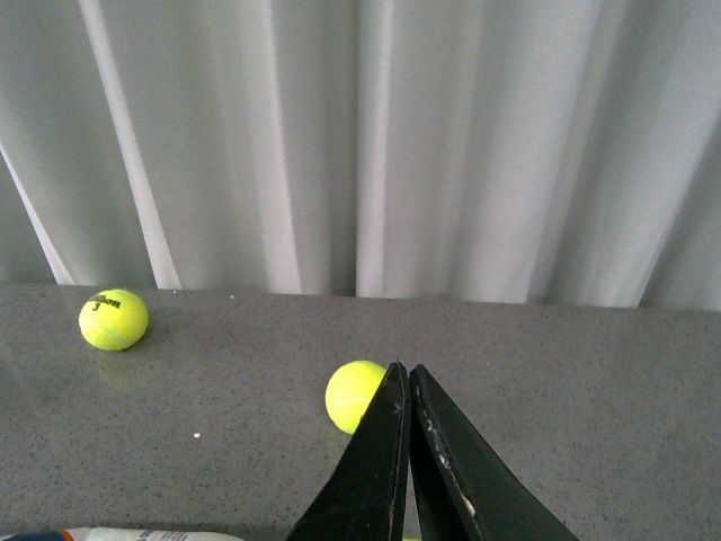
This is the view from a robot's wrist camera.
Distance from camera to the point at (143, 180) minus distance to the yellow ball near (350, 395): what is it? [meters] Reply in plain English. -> By about 0.134 meters.
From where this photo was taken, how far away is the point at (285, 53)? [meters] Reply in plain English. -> 0.443 meters.
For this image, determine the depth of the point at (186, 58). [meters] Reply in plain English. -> Its depth is about 0.478 meters.
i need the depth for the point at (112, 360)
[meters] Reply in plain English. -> Its depth is about 0.505 meters.
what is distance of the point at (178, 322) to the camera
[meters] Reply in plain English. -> 0.563 meters, roughly.
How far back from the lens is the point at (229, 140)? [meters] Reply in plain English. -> About 0.537 meters from the camera.
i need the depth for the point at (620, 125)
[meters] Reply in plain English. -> That's 0.515 meters.
